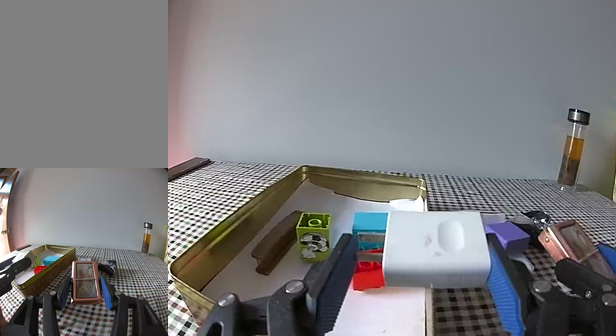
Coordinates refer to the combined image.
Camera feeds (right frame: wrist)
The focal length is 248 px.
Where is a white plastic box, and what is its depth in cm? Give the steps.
Pixel: (436, 248)
Opposite edges: (384, 250), (488, 250)
Size in pixels = 488 - 384 = 104 px
Physical size: about 4.6 cm
Depth = focal length * physical size / size in pixels = 248 * 4.6 / 104 = 11.0 cm
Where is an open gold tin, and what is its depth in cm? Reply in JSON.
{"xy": [236, 222], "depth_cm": 19.3}
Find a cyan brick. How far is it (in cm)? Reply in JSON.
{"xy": [369, 224], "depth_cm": 24.8}
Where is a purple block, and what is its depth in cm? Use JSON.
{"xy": [510, 236], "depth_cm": 23.7}
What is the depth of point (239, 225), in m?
0.199
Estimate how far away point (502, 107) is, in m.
0.557
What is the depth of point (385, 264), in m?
0.098
